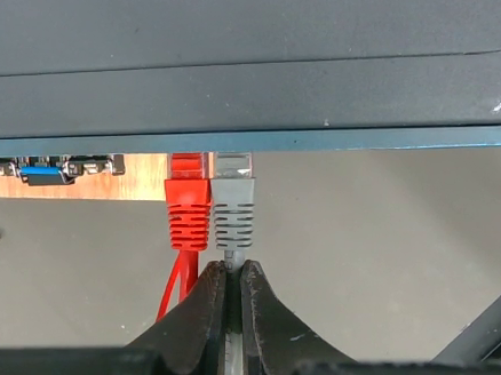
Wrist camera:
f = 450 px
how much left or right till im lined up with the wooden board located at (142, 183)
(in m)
Left by 0.085 m
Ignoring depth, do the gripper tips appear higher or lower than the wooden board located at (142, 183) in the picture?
Lower
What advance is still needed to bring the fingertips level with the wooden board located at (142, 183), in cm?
20.4 cm
